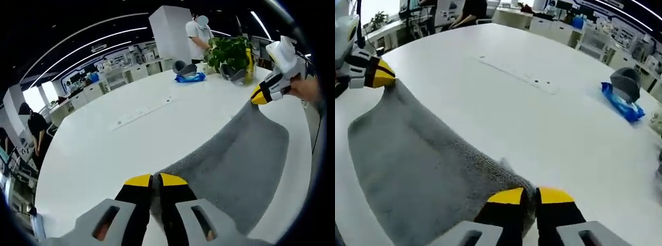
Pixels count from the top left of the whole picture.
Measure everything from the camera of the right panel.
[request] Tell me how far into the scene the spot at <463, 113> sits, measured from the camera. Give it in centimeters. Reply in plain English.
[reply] The camera sees the spot at <463, 113> at a depth of 25.7 centimetres.
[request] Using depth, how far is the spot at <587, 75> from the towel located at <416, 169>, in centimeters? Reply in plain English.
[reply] Taking depth into account, the spot at <587, 75> and the towel located at <416, 169> are 57.4 centimetres apart.
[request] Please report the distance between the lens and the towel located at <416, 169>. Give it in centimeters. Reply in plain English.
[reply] The distance between the lens and the towel located at <416, 169> is 16.3 centimetres.
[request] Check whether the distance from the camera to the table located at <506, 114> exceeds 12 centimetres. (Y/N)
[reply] Y.
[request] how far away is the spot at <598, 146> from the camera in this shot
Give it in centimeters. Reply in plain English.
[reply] The spot at <598, 146> has a depth from the camera of 22.5 centimetres.
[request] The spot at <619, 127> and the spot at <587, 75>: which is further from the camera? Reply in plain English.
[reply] Of the spot at <619, 127> and the spot at <587, 75>, the camera is farther from the spot at <587, 75>.
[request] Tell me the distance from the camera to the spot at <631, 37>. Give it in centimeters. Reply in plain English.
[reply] The photo places the spot at <631, 37> at a depth of 306.4 centimetres.
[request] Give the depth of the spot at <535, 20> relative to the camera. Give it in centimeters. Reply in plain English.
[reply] The spot at <535, 20> appears at a camera distance of 208.7 centimetres.
